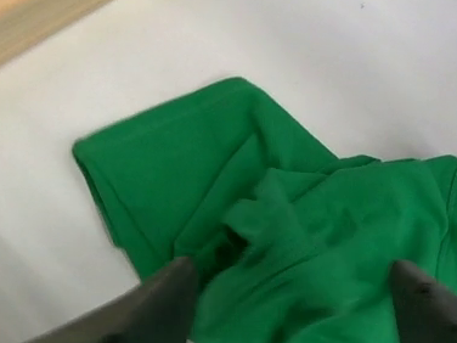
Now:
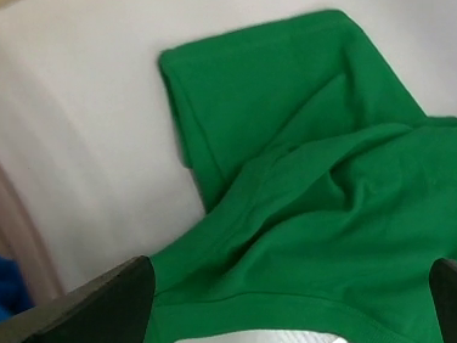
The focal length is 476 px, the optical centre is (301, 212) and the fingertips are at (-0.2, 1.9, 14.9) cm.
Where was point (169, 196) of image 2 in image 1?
[101, 277]
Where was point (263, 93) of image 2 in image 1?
[181, 164]
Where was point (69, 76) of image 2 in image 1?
out of view
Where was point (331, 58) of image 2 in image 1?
[240, 122]
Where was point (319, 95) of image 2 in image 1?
[235, 158]
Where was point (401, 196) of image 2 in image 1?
[334, 236]
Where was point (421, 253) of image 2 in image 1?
[362, 283]
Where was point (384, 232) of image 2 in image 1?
[326, 271]
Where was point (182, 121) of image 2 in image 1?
[106, 204]
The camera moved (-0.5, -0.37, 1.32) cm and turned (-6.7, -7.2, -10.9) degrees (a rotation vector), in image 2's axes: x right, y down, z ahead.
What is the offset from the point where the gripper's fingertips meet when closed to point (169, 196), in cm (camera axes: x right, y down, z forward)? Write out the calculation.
Match in image 1: (101, 277)
Lens distortion: small
Without the rotation = (101, 277) rotated by (6.7, 7.2, 10.9) degrees = (166, 188)
Disparity in y = 188 - 196 = -8 px, too small to triangulate
Estimated depth ≈ 33.1 cm
Right of the camera = (x - centre x) * depth / focal length = (169 - 301) * 33.1 / 476 = -9.2 cm
Down from the camera = (y - centre y) * depth / focal length = (196 - 212) * 33.1 / 476 = -1.1 cm
From the fingertips = (right, down, depth) - fingertips = (-9.2, -1.1, 33.1) - (-0.2, 1.9, 14.9) = (-9.0, -3.0, 18.2) cm
Is that point where the fingertips would close? no
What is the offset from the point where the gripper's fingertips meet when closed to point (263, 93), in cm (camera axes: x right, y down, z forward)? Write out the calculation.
Match in image 1: (181, 164)
Lens distortion: small
Without the rotation = (181, 164) rotated by (6.7, 7.2, 10.9) degrees = (257, 92)
Disparity in x = 257 - 263 = -6 px, too small to triangulate
Estimated depth ≈ 34.6 cm
Right of the camera = (x - centre x) * depth / focal length = (263 - 301) * 34.6 / 476 = -2.8 cm
Down from the camera = (y - centre y) * depth / focal length = (93 - 212) * 34.6 / 476 = -8.7 cm
From the fingertips = (right, down, depth) - fingertips = (-2.8, -8.7, 34.6) - (-0.2, 1.9, 14.9) = (-2.6, -10.6, 19.7) cm
Is that point where the fingertips would close? no
